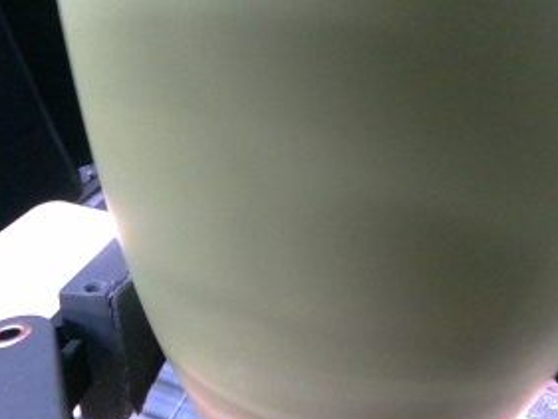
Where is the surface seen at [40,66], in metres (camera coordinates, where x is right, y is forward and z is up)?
(-0.659, 1.235, 0.398)

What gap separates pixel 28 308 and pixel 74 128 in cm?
113.7

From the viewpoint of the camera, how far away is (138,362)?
0.08 m

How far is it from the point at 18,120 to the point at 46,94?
122 millimetres

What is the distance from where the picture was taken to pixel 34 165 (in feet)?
4.21

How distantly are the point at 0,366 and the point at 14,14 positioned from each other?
4.443ft

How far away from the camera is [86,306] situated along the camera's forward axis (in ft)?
0.23

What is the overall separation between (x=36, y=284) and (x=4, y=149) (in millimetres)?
925

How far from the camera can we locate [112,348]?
7.3cm

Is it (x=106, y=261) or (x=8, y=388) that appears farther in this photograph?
(x=106, y=261)

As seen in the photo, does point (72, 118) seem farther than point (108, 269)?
Yes

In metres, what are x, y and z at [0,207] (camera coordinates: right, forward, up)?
(-0.738, 1.195, 0.006)

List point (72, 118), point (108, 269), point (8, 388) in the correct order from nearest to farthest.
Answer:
point (8, 388) → point (108, 269) → point (72, 118)

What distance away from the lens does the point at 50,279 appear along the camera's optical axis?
1.436ft

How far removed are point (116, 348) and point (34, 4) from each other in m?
1.36

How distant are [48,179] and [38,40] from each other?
398 millimetres

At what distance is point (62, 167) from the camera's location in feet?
4.57

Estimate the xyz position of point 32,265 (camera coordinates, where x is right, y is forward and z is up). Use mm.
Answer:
(-249, 455, -57)

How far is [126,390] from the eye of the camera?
3.02 inches

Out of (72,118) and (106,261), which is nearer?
(106,261)

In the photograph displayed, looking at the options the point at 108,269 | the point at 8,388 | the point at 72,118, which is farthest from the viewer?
the point at 72,118

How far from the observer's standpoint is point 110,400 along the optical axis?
77 mm

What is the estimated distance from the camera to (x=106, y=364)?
75mm
